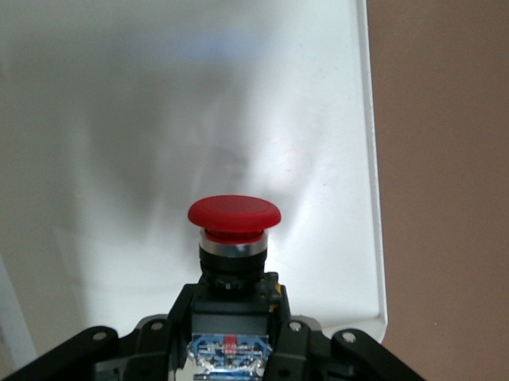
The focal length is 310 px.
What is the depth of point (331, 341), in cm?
11.2
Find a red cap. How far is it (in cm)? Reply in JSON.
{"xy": [232, 218], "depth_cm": 12.5}
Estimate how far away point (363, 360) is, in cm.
9.6
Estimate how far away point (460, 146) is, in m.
0.344
